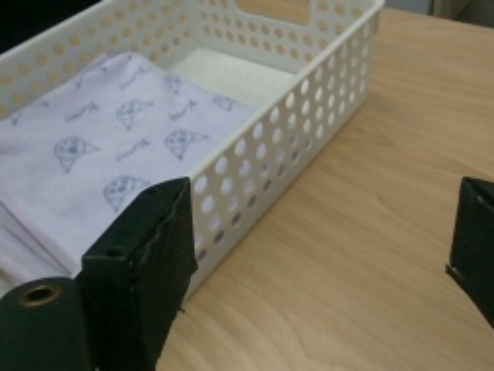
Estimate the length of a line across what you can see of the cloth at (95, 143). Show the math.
Physical size ≈ 16.5 cm
Edges: (2, 226), (174, 74)
Size in pixels = √((174 - 2)² + (226 - 74)²) = 230 px
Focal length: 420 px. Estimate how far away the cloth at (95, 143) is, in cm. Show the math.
Depth = focal length × physical size / size in pixels = 420 × 16.5 / 230 = 30.1 cm
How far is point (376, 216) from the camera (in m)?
0.263
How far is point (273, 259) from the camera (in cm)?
25.1
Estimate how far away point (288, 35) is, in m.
0.353
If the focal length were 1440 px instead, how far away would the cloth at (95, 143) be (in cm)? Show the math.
Depth = focal length × physical size / size in pixels = 1440 × 16.5 / 230 = 103.3 cm
